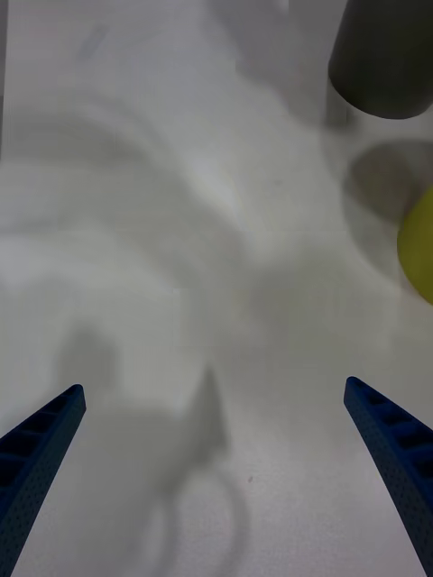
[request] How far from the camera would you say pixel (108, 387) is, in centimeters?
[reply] 30.6 cm or so.
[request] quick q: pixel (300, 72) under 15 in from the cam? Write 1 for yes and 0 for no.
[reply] 0
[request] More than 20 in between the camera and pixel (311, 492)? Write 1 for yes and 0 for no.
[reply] 0
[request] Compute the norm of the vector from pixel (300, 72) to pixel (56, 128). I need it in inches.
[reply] 13.3 in
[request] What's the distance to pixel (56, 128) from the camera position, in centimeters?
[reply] About 40.6 cm from the camera.
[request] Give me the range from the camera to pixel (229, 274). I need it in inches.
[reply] 14.1 in, roughly.
